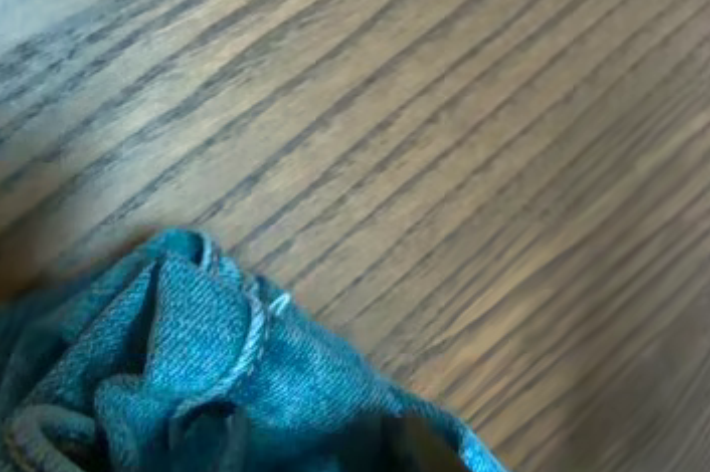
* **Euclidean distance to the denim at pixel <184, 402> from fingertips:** 2cm
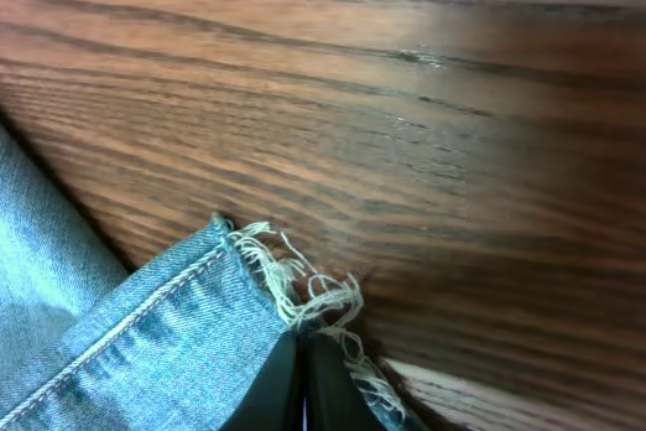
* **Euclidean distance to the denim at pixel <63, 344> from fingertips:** 8cm
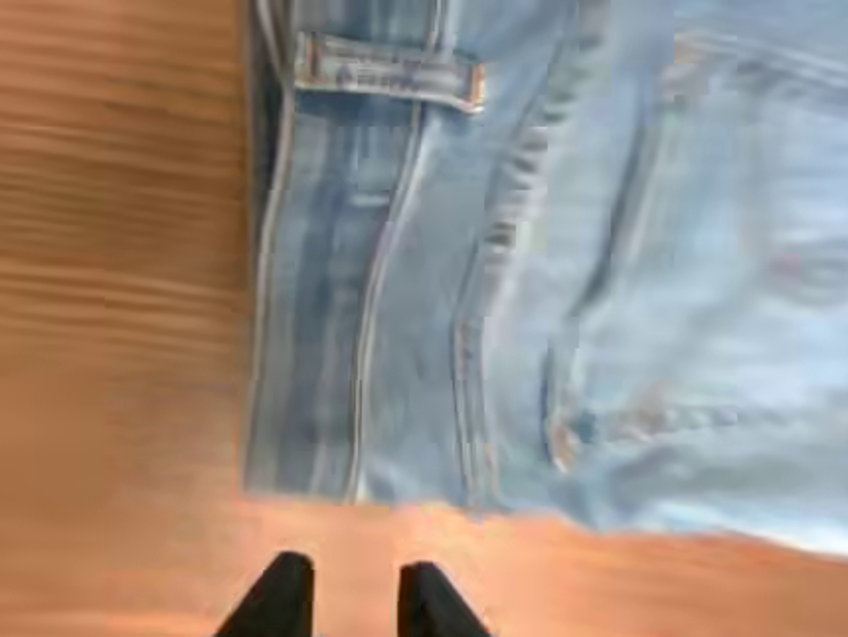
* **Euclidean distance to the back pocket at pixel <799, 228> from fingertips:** 21cm
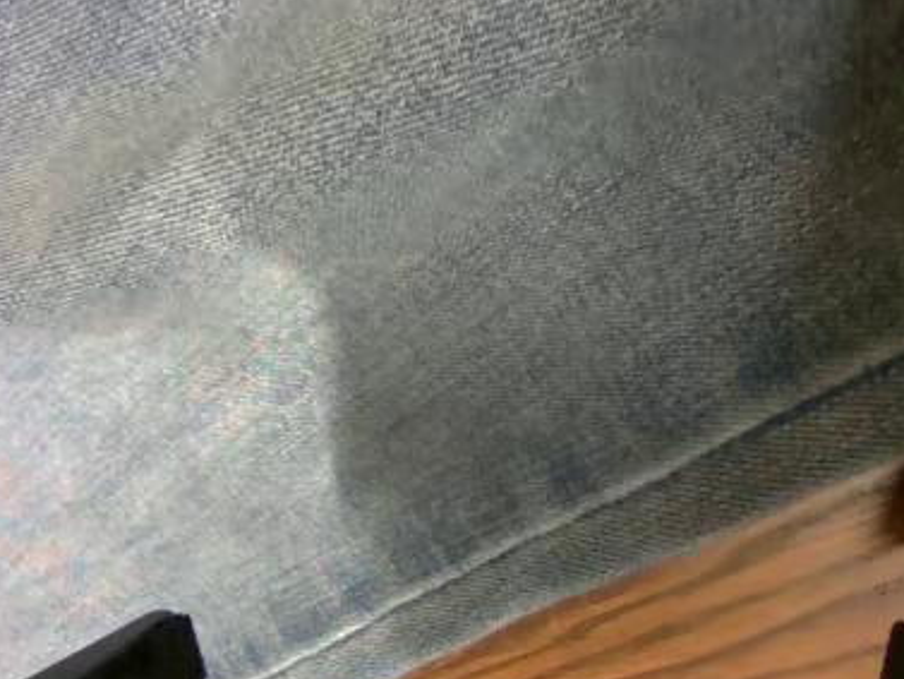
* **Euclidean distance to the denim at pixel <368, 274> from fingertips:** 5cm
